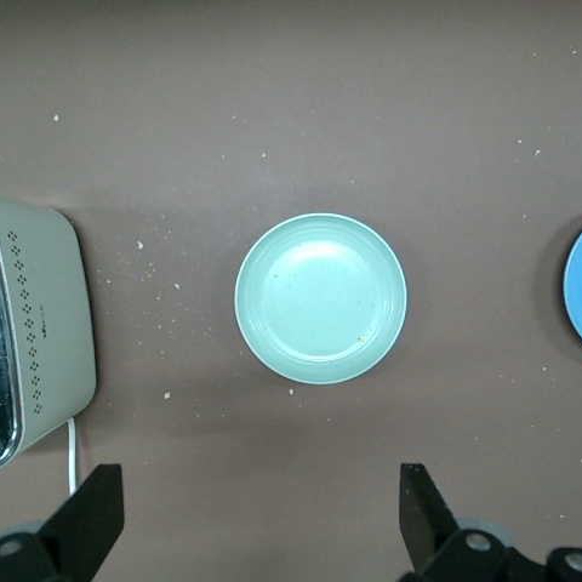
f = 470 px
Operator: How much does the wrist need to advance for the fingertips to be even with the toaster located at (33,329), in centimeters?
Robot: 26.0 centimeters
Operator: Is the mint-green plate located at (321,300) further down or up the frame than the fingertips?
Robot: up
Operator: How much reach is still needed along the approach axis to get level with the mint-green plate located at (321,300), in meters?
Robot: 0.399 meters
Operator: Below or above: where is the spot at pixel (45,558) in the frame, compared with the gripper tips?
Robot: below
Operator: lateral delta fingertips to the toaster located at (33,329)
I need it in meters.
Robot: left by 0.225 meters
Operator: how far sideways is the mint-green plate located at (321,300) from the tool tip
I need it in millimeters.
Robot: right by 45 millimeters
